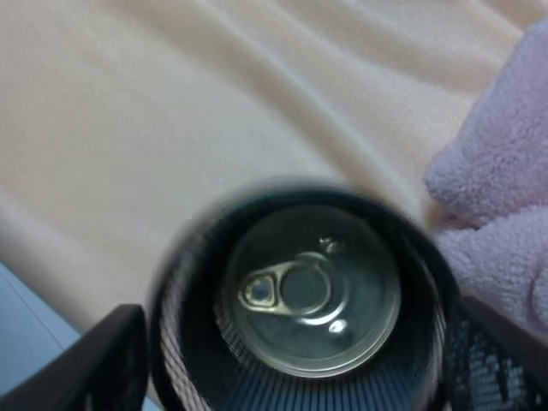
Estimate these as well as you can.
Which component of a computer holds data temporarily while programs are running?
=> Random-access memory (RAM)
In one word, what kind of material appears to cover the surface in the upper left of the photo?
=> Fabric
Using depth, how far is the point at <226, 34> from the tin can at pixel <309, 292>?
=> 12.3cm
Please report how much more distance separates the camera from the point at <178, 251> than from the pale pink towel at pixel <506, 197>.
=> 8.3cm
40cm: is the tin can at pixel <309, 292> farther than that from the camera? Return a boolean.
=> False
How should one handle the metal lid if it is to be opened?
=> One should lift the ring gently and peel the lid back slowly, keeping fingers clear of its sharp edges.
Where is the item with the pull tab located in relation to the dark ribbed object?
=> It is inside the dark ribbed object.
